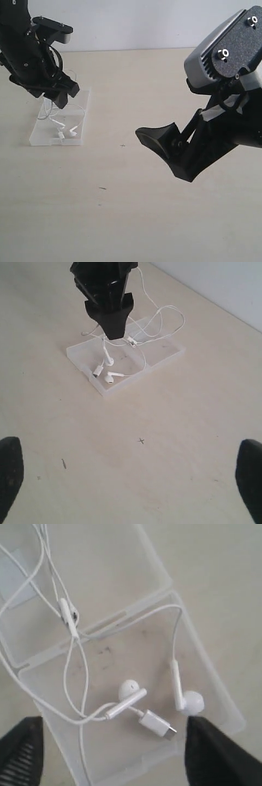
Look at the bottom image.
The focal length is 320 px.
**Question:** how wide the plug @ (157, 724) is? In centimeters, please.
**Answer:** 1.1 cm.

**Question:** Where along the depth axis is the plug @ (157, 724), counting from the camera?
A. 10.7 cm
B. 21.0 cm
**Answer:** B.

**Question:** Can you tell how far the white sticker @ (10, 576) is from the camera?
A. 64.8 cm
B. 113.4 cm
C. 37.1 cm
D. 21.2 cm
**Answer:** D.

